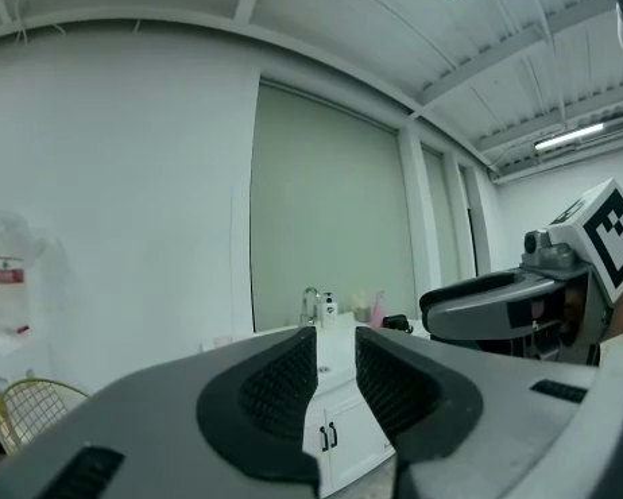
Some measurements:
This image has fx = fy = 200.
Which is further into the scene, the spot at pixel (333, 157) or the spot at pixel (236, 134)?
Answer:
spot at pixel (333, 157)
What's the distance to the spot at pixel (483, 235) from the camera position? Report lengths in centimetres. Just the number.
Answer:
258
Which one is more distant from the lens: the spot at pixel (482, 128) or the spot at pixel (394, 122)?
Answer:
spot at pixel (482, 128)
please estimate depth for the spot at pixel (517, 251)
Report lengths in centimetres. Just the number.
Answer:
281
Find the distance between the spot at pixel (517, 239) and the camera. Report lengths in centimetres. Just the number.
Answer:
281
